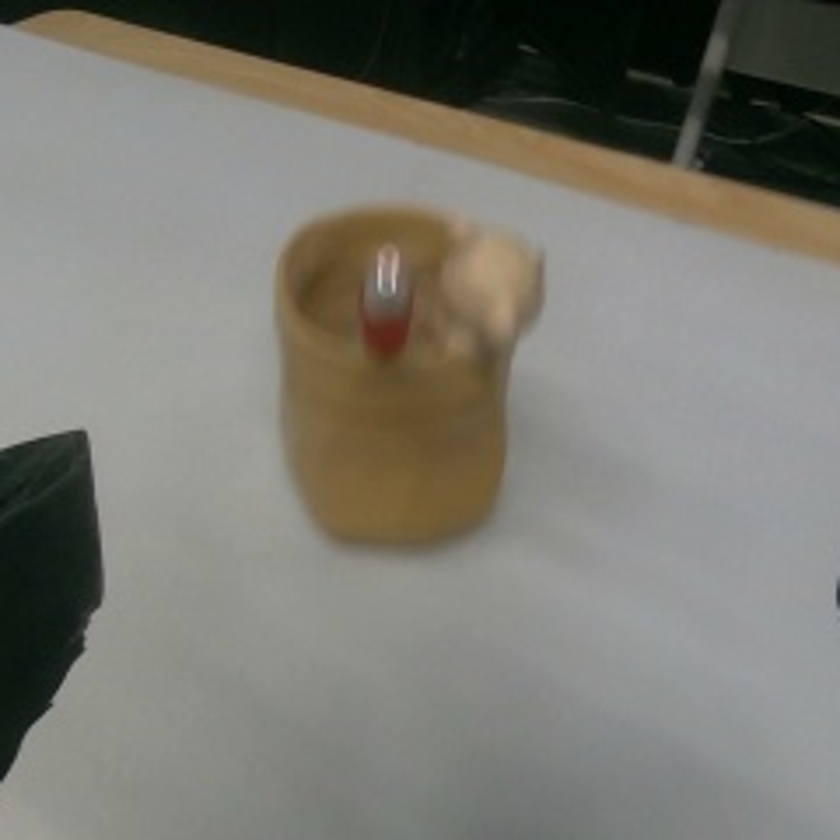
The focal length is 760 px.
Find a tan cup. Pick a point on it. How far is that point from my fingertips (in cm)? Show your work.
Where the fingertips would meet: pixel (451, 464), depth ~ 11.2 cm
Tan cup: pixel (393, 425), depth ~ 20.2 cm
Forward = object depth - fingertip depth = 20.2 - 11.2 = 9.0 cm
Right of the fingertips ~ -0.8 cm
Down from the fingertips ~ -0.5 cm
Straight-line distance = sqrt(forward**2 + right**2 + down**2) = sqrt(9.0**2 + (-0.8)**2 + (-0.5)**2) = 9.0 cm
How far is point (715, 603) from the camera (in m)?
0.237
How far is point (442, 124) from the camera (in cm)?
50.8
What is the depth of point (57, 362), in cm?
30.4
